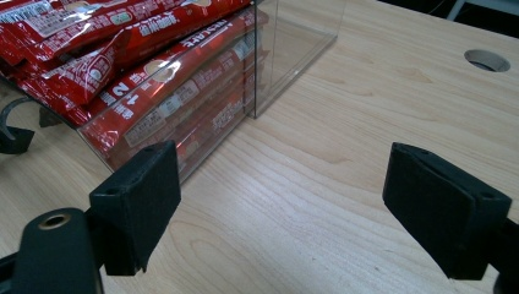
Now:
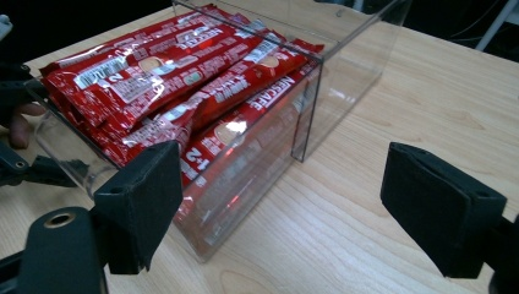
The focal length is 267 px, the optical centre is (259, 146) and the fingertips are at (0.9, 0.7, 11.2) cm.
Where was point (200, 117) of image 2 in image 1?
[125, 50]
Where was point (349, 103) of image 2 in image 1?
[303, 64]
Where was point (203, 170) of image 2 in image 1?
[132, 105]
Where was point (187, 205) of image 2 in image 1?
[114, 137]
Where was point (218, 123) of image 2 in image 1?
[149, 61]
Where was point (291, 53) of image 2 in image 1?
out of view
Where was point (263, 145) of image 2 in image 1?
[201, 87]
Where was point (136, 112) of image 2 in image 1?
[55, 46]
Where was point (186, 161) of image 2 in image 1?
[112, 95]
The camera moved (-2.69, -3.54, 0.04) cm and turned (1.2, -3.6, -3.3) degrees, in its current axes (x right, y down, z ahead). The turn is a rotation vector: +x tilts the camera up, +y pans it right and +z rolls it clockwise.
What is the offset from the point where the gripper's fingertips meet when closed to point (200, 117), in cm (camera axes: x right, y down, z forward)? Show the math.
Match in image 1: (125, 50)
Lens distortion: small
Without the rotation = (125, 50) rotated by (-1.2, 3.6, 3.3) degrees = (152, 52)
Shift in y = 52 - 117 = -65 px
Pixels from centre = 52 - 146 = -94 px
Depth = (focal length × move down - pixels from centre × move ahead) / shift = (267 × (-3.54) - (-94) × 0.04) / (-65) = (-945.18 - (-3.76)) / (-65) = -941.42 / (-65) = 14.5 cm
Right of the camera = (x - centre x) × depth / focal length = (200 - 259) × 14.5 / 267 = -3.2 cm
Down from the camera = (y - centre y) × depth / focal length = (117 - 146) × 14.5 / 267 = -1.6 cm
Offset = (right, down, depth) - fingertips = (-3.2, -1.6, 14.5) - (0.9, 0.7, 11.2) = (-4.1, -2.3, 3.3) cm
If I closed now, would that point be between the fingertips? no
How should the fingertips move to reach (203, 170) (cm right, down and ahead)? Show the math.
Match in image 1: (132, 105)
Lens distortion: small
Without the rotation = (132, 105) rotated by (-1.2, 3.6, 3.3) degrees = (155, 105)
Shift in y = 105 - 170 = -65 px
Pixels from centre = 105 - 146 = -41 px
Depth = (focal length × move down - pixels from centre × move ahead) / shift = (267 × (-3.54) - (-41) × 0.04) / (-65) = (-945.18 - (-1.64)) / (-65) = -943.54 / (-65) = 14.5 cm
Right of the camera = (x - centre x) × depth / focal length = (203 - 259) × 14.5 / 267 = -3.0 cm
Down from the camera = (y - centre y) × depth / focal length = (170 - 146) × 14.5 / 267 = 1.3 cm
Offset = (right, down, depth) - fingertips = (-3.0, 1.3, 14.5) - (0.9, 0.7, 11.2) = (-3.9, 0.6, 3.3) cm
If I closed now, would that point be between the fingertips? no
